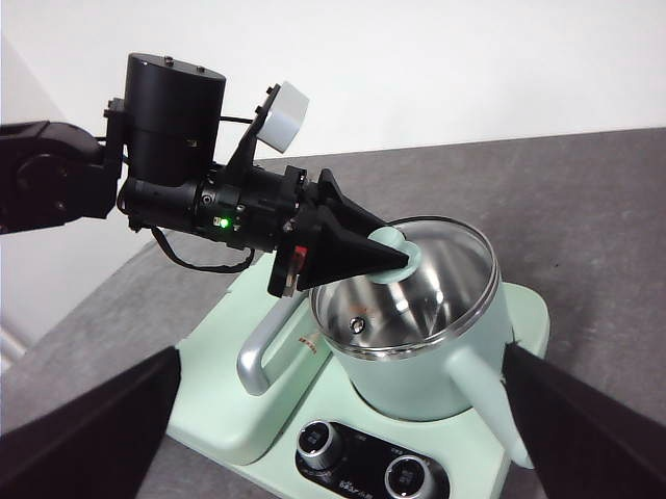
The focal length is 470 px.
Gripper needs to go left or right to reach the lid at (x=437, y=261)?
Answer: The answer is right.
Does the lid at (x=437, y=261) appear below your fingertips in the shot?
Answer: No.
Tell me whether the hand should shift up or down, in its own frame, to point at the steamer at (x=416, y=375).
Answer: It's down.
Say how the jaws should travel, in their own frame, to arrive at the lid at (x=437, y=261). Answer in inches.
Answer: Go 3.0 in to the right, 2.9 in down and 9.5 in forward.
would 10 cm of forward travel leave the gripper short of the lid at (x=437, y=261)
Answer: Yes
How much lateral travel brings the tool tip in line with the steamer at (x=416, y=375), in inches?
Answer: About 2.1 in to the right, I think.
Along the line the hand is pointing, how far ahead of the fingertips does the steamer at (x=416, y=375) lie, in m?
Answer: That'd be 0.182 m.
